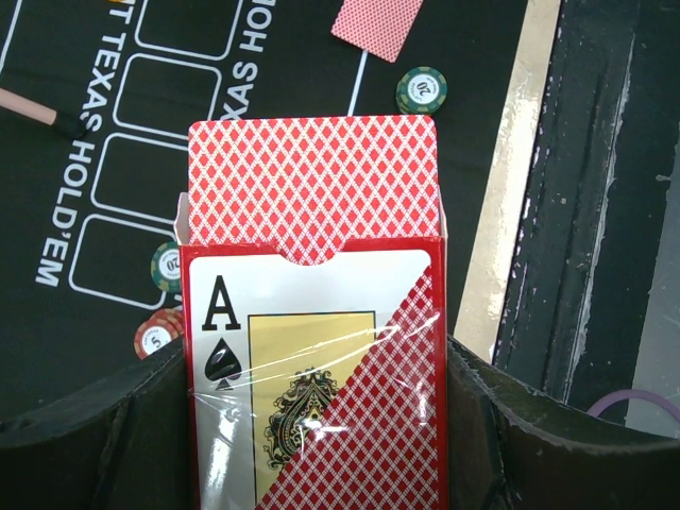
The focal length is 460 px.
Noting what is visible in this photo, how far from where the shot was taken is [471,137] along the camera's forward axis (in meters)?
0.398

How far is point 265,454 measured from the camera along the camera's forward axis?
10.7 centimetres

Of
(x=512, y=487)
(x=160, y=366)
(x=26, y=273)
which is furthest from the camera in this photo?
(x=26, y=273)

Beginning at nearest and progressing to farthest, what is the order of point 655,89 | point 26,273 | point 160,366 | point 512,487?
point 512,487, point 160,366, point 655,89, point 26,273

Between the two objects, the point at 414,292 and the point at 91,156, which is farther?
the point at 91,156

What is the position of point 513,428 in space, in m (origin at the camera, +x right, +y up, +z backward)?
(0.028, -0.028, -0.072)

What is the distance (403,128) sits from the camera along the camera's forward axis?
114mm

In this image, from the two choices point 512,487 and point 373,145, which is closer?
point 512,487

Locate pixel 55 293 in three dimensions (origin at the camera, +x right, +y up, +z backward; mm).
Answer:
(-260, -36, -417)

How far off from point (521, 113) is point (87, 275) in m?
0.414

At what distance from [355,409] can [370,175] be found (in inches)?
2.22

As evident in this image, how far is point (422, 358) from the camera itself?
108mm

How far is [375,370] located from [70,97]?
45.5 centimetres

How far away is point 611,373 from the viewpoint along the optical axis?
1.194 feet

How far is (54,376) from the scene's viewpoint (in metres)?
0.411

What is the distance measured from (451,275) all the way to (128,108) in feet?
1.092

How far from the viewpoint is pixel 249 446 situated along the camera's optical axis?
107 mm

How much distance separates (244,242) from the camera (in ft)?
0.364

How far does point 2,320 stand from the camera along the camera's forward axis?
420mm

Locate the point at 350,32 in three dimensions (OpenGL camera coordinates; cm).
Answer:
(0.9, 20.1, -41.3)

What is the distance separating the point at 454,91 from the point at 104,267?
13.85 inches

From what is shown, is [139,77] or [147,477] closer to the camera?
[147,477]

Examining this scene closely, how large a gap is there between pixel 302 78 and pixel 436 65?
0.396 ft
